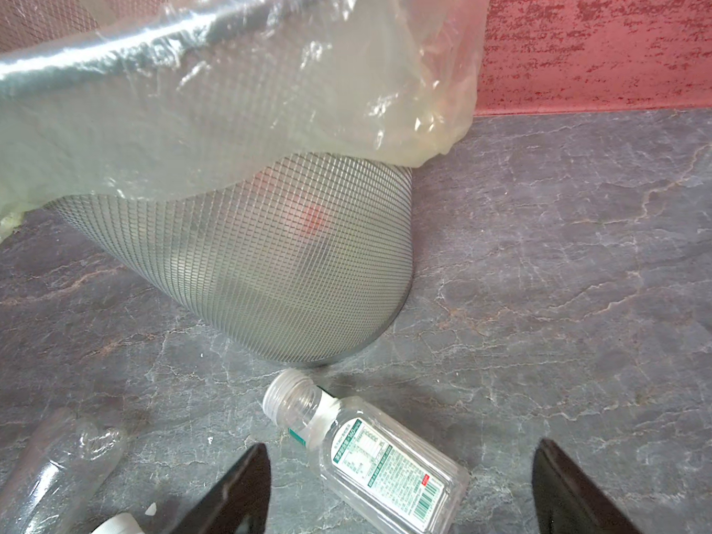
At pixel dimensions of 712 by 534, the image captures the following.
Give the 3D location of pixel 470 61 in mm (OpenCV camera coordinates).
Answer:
(60, -99, 174)

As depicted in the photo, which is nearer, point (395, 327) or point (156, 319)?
point (395, 327)

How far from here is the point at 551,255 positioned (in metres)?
0.349

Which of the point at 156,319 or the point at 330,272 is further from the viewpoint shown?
the point at 156,319

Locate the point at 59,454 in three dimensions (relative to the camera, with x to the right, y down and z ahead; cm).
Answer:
(-25.3, 15.2, 34.2)

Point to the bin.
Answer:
(281, 260)

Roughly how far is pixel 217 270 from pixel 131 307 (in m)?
0.286

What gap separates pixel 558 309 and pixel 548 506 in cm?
28.3

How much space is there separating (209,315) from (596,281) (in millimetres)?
345

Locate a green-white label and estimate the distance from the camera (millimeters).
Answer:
[385, 473], 231 millimeters

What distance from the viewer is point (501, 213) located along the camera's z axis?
0.392 metres

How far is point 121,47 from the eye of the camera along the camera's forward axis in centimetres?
10.1

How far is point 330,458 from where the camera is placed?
0.245m

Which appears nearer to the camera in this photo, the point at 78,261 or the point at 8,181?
the point at 8,181

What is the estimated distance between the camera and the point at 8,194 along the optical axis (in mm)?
137

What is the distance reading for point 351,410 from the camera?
0.262 meters

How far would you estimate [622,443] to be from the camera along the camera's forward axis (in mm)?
255

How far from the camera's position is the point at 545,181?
403 mm

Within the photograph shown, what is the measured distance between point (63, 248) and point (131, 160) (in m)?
0.483
